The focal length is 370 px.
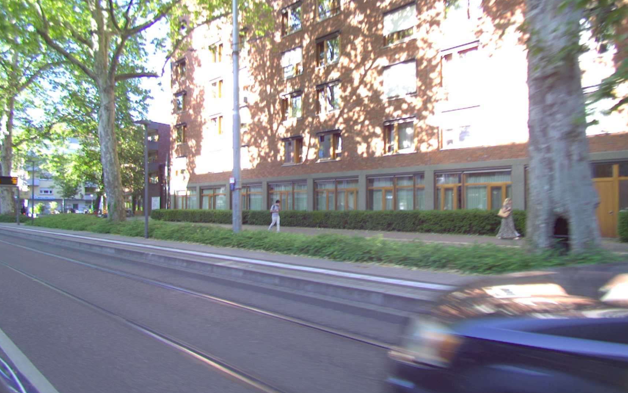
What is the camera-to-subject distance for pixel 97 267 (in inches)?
378

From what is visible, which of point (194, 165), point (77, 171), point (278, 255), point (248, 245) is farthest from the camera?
point (77, 171)

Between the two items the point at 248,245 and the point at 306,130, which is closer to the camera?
the point at 248,245

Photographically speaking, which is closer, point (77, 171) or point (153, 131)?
point (77, 171)

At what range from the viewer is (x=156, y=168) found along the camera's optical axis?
53.6 metres

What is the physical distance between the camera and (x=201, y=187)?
32740 millimetres

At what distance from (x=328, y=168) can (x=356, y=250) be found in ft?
51.1

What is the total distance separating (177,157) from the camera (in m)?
35.3

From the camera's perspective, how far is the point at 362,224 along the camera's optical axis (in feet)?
64.3

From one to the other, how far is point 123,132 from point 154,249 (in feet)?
138

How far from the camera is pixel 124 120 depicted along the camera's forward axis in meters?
38.9

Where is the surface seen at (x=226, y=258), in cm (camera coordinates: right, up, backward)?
(-210, -142, -870)

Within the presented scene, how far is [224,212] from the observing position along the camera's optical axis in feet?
104

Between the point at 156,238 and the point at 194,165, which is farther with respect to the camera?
the point at 194,165

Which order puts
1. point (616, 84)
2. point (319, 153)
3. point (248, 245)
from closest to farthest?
point (616, 84) < point (248, 245) < point (319, 153)

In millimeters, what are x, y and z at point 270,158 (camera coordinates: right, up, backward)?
(-3182, 2733, -26942)

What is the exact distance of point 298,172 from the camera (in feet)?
82.4

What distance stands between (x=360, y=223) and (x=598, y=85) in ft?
48.9

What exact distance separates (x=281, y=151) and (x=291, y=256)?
58.2 ft

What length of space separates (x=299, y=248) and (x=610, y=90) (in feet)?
21.8

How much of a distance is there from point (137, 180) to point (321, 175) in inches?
1342

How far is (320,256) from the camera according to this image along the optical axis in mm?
8685

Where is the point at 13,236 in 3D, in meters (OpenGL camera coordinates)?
(-15.82, -2.06, -19.03)
